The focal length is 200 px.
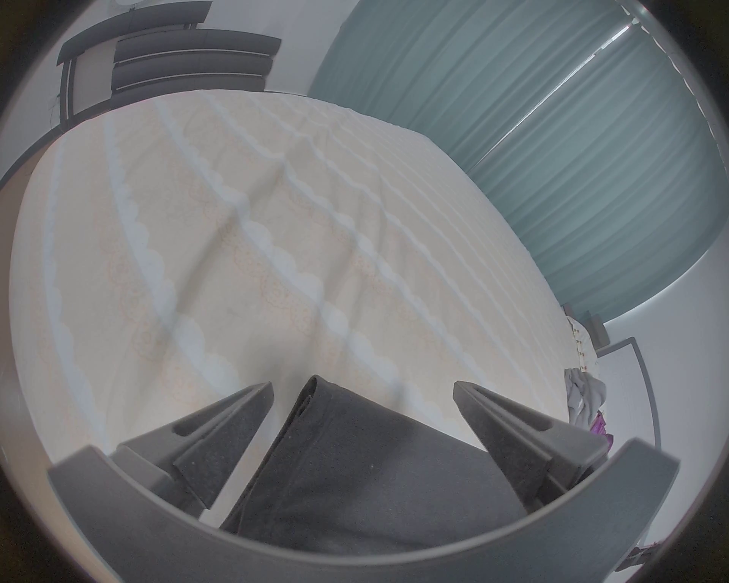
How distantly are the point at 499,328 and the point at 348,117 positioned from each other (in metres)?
0.56

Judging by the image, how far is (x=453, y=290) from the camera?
0.24 m

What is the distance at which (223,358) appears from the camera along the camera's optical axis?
90 mm

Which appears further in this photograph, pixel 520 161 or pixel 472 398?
pixel 520 161

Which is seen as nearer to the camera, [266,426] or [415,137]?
[266,426]

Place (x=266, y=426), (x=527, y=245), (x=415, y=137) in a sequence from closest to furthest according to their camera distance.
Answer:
(x=266, y=426)
(x=415, y=137)
(x=527, y=245)

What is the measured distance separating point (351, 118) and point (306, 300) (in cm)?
51.4

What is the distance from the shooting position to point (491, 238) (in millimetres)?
481

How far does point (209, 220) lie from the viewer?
0.360 feet

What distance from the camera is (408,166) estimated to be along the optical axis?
0.39 metres

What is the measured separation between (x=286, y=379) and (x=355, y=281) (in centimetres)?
9.1

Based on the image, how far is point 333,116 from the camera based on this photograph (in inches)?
13.34

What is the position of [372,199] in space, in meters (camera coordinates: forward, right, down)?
(0.232, 0.010, -0.116)

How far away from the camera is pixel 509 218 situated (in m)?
1.14

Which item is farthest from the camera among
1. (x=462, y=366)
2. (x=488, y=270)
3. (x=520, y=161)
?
(x=520, y=161)

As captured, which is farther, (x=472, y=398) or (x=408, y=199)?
(x=408, y=199)

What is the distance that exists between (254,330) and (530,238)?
5.443 ft

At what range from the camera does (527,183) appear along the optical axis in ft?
3.12

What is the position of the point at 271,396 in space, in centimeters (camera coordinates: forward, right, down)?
(8.9, -4.8, 5.5)

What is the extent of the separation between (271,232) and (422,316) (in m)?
0.15

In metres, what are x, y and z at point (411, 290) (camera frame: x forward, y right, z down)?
(0.192, 0.046, -0.002)

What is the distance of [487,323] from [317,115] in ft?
1.55

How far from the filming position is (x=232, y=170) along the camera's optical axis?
0.14m
